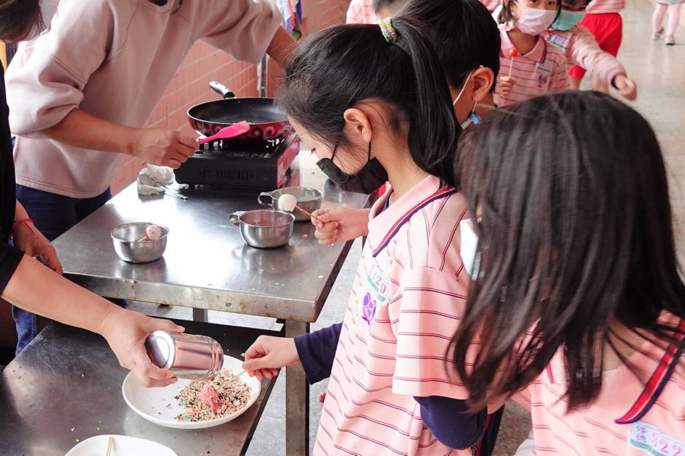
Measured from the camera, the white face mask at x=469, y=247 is 159.2 centimeters away.
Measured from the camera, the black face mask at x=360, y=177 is 195.2 centimeters away.
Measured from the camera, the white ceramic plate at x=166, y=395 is 203.1 centimeters away.
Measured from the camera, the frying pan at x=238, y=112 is 283.1 centimeters away.
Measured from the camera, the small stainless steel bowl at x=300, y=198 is 255.0 centimeters away.
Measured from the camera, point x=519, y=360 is 157.9 centimeters away.
